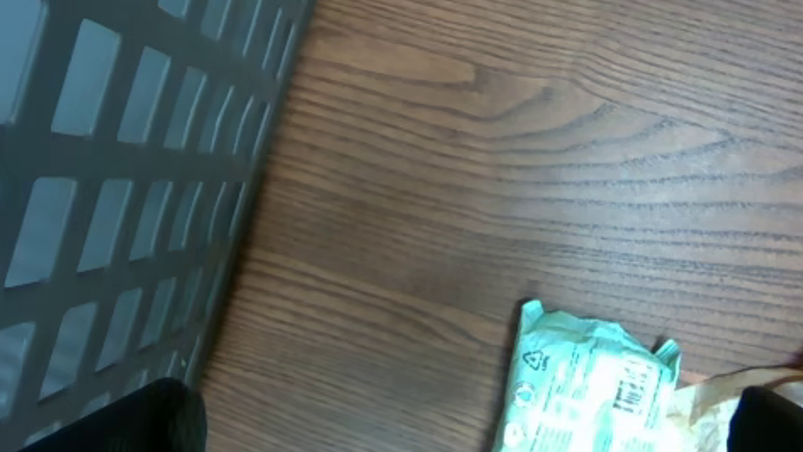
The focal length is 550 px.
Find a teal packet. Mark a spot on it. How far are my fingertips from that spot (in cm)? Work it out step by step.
Where the fingertips would meet: pixel (452, 412), depth ≈ 9.5 cm
Teal packet: pixel (589, 386), depth ≈ 25.7 cm
Ahead = object depth − fingertip depth = 25.7 − 9.5 = 16.2 cm
Right of the fingertips ≈ 6.2 cm
Down from the fingertips ≈ 4.5 cm
Distance = √(ahead² + right² + down²) = √(16.2² + 6.2² + 4.5²) = 17.9 cm
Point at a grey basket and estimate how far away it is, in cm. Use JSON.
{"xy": [111, 21], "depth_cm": 13.0}
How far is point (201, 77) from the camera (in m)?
0.18
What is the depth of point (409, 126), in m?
0.28
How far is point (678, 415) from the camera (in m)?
0.27
